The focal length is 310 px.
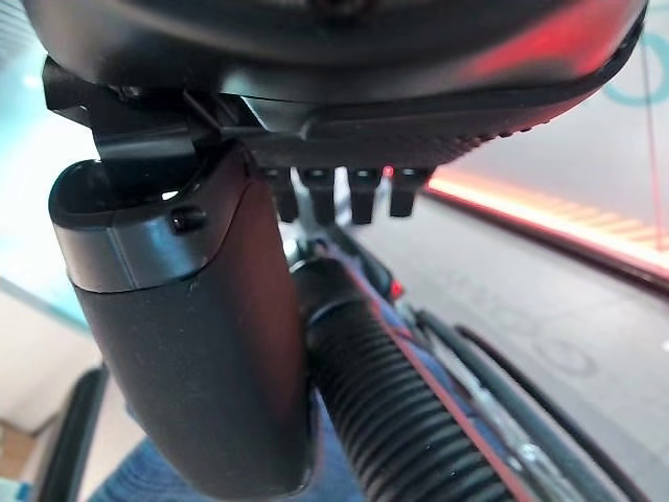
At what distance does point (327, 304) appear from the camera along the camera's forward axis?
0.280 ft

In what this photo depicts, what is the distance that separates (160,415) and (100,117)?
0.06 meters

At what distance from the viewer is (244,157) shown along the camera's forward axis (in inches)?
2.58

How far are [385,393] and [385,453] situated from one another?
0.01 meters

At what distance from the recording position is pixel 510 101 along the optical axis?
5.8 cm

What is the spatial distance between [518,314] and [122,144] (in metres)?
0.97

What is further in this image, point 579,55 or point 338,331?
point 338,331

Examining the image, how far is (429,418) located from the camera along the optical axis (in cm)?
6.4

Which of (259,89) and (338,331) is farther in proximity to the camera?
(338,331)

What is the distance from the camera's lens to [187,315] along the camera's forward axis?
0.198 feet

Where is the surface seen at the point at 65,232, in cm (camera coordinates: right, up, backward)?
(-4.4, 0.5, -5.3)

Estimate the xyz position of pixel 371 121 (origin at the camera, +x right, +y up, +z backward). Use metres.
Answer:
(0.007, 0.027, -0.062)

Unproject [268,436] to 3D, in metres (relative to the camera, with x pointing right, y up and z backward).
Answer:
(-0.015, -0.041, -0.074)

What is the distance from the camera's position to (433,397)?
69mm

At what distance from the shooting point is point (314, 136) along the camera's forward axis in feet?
0.22

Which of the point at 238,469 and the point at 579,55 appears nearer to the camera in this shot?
the point at 579,55

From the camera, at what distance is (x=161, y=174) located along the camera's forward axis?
60 mm

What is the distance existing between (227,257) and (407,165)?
0.178 ft

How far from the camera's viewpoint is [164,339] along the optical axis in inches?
2.42
